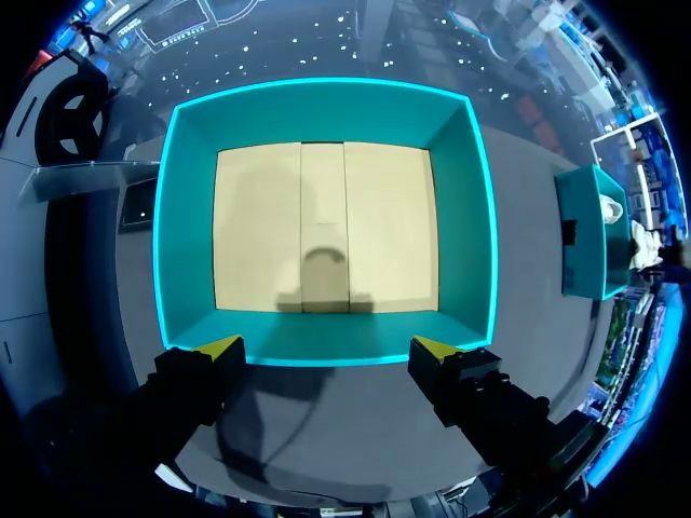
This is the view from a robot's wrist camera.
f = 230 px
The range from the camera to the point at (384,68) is 33.0 centimetres.
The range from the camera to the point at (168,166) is 19.8 centimetres.
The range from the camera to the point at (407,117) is 25.2 centimetres.
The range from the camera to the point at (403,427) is 34.6 centimetres.
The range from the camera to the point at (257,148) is 32.2 centimetres.
